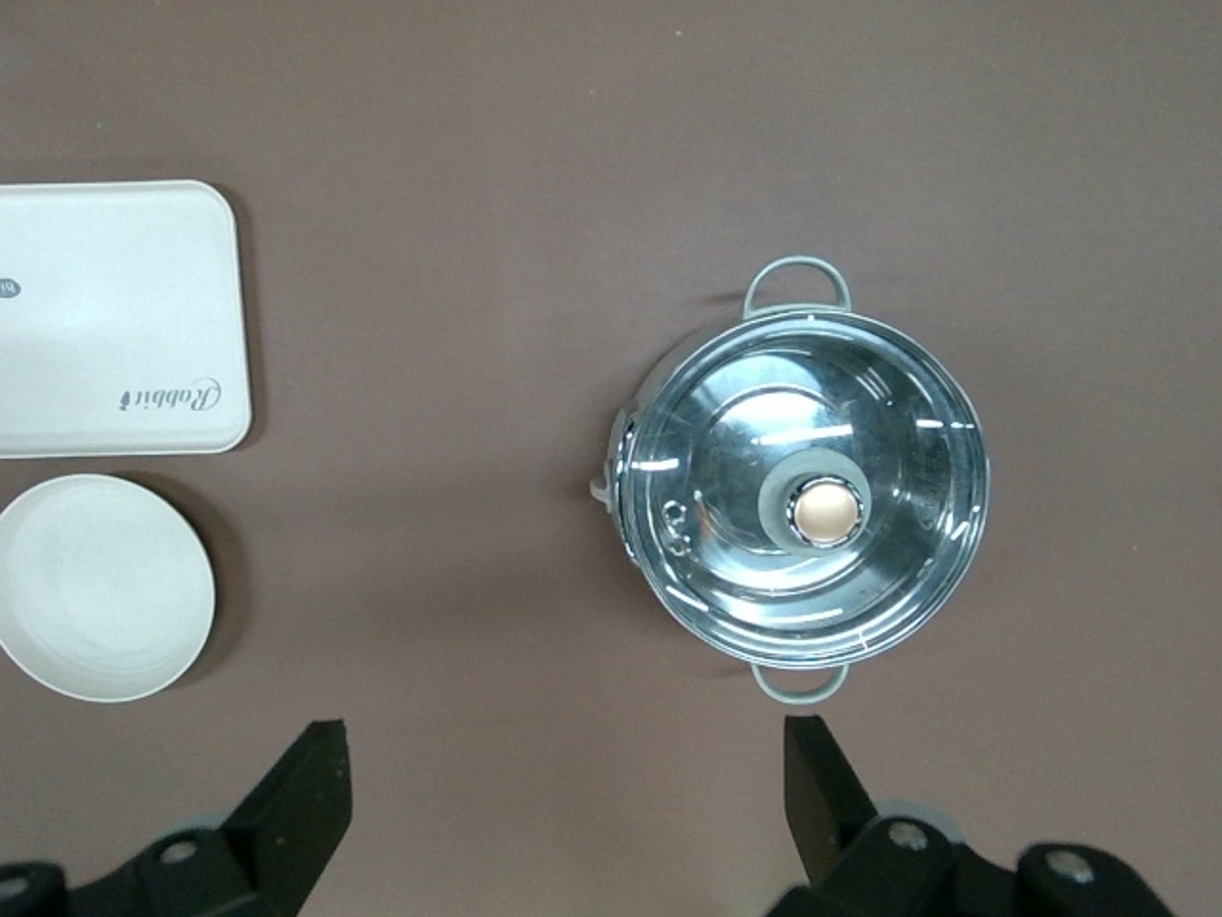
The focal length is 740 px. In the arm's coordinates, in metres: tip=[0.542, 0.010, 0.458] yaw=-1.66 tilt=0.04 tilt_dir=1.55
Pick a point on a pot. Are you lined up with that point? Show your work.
Pot: at (791, 488)
Going straight down, the gripper lands at: (615, 487)
Gap right in the image: about 0.109 m
Gap up in the image: about 0.008 m
Image right, in the arm's axes = (cos(yaw), sin(yaw)) = (cos(-1.66), sin(-1.66)) = (-0.089, -0.996)
Image up, in the arm's axes = (-sin(yaw), cos(yaw)) = (0.996, -0.089)
Move = gap right * image right + gap up * image up = 0.109 * (-0.089, -0.996) + 0.008 * (0.996, -0.089) = (-0.002, -0.109) m
Target = tip + move = (0.542, 0.010) + (-0.002, -0.109) = (0.540, -0.099) m
Distance to move = sqrt((-0.002)^2 + (-0.109)^2) = 0.109 m
Lined up (within 0.02 m)? 0.109 >= 0.02, so no
